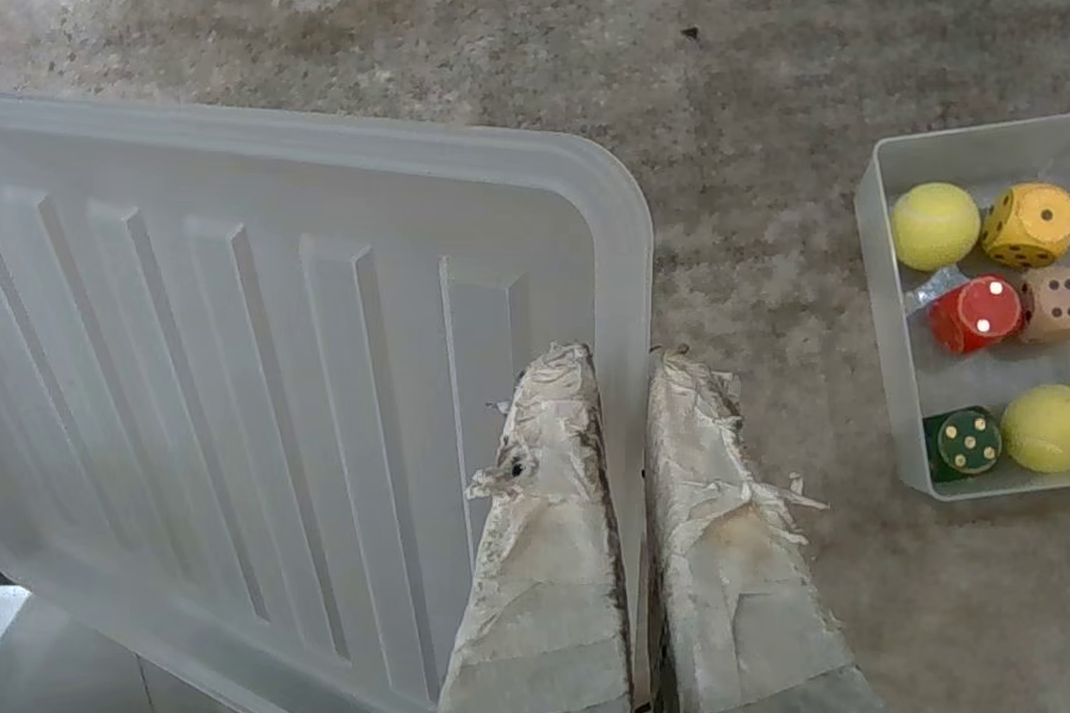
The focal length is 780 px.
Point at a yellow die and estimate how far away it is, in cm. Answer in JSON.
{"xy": [1031, 225], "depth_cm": 57.4}
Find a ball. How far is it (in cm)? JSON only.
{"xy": [935, 225], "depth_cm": 57.2}
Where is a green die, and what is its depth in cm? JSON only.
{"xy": [962, 442], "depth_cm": 56.5}
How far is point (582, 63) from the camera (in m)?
0.668
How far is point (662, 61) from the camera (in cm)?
66.4
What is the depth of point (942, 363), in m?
0.617
